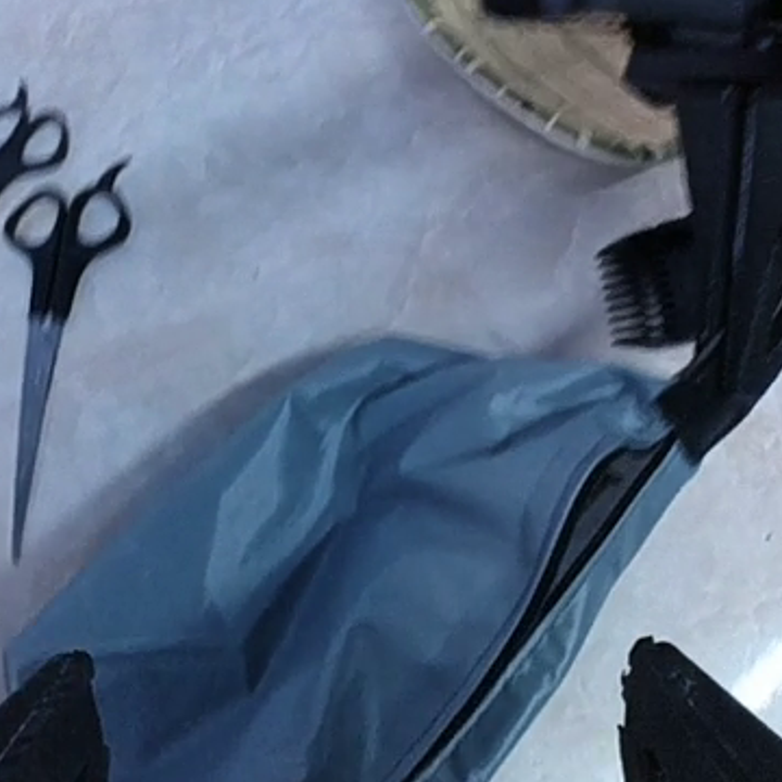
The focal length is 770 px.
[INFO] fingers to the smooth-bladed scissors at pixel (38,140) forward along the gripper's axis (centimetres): 26.3
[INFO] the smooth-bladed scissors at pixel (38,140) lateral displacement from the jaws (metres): 0.142 to the left
